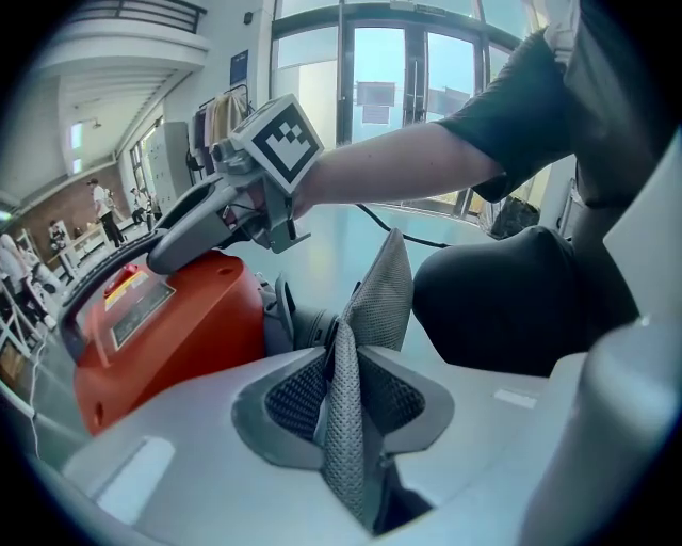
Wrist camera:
Input: Which is nearer in depth, point (323, 223) or point (299, 163)?
Output: Point (299, 163).
Input: Which is at a greater distance from the camera, point (393, 212) or point (421, 236)?
Output: Point (393, 212).
Input: distance from camera to point (355, 212)?
Output: 5.5 ft.
Input: Need to know the nearer one: point (346, 243) or point (344, 141).
Output: Point (346, 243).
